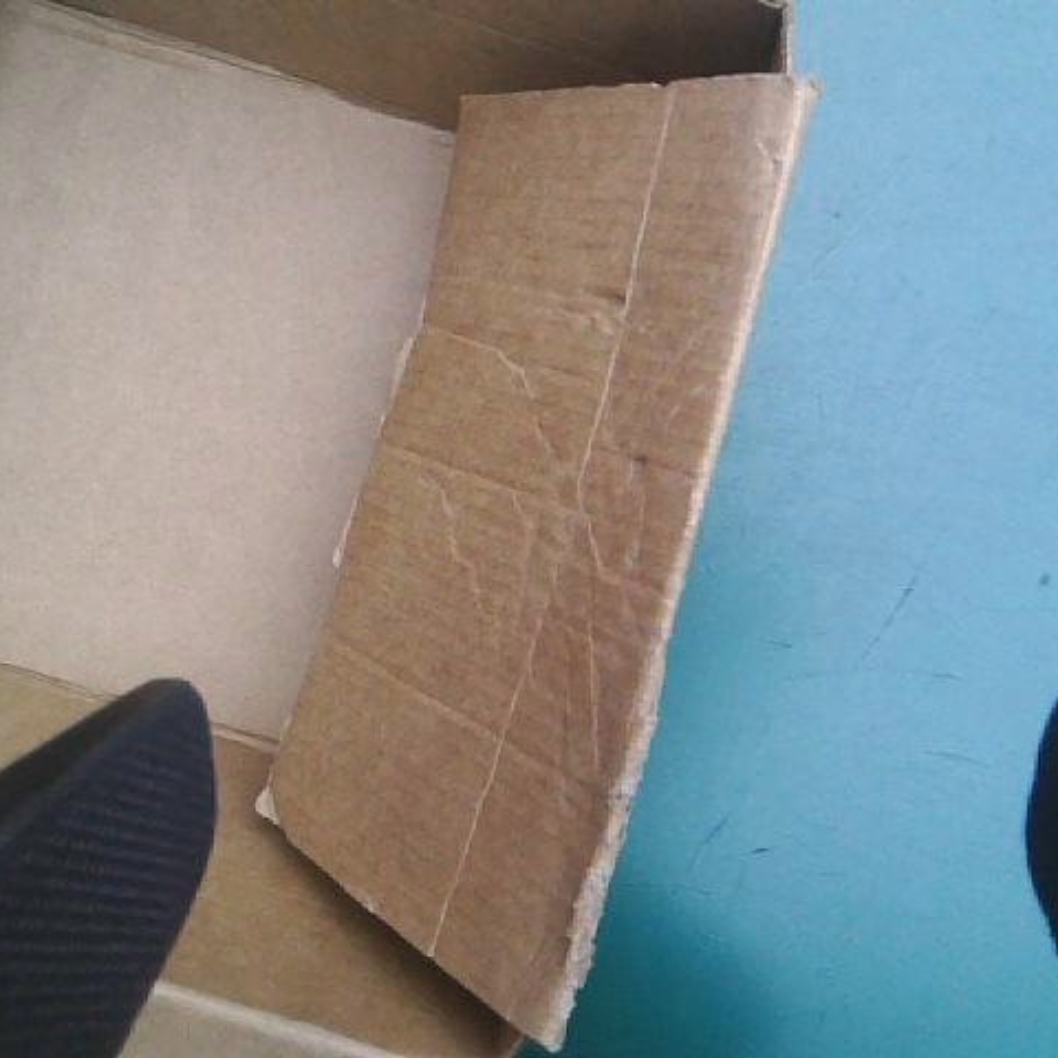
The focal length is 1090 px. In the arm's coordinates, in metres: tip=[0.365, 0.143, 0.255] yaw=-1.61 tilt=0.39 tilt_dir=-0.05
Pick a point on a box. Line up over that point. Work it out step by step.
Box: at (214, 252)
Spot straight below the gripper: (611, 613)
Gap right in the picture: about -0.107 m
Gap up in the picture: about 0.093 m
Picture right, in the arm's axes = (cos(yaw), sin(yaw)) = (cos(-1.61), sin(-1.61)) = (-0.039, -0.999)
Picture up, in the arm's axes = (-sin(yaw), cos(yaw)) = (0.999, -0.039)
Move = gap right * picture right + gap up * picture up = -0.107 * (-0.039, -0.999) + 0.093 * (0.999, -0.039) = (0.097, 0.103) m
Target = tip + move = (0.365, 0.143) + (0.097, 0.103) = (0.462, 0.246) m
Length of the move = sqrt(0.097^2 + 0.103^2) = 0.141 m
Lined up to begin with (within 0.02 m)? 0.141 >= 0.02, so no
